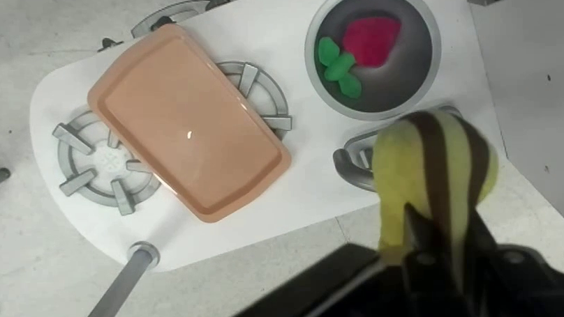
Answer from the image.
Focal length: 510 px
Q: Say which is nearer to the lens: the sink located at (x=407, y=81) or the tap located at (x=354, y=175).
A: The tap is nearer the lens.
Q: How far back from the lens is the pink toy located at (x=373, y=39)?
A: About 63.3 centimetres.
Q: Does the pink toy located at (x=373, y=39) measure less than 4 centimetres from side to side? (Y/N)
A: N.
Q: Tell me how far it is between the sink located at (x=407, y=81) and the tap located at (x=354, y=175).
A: I get 18.8 centimetres.
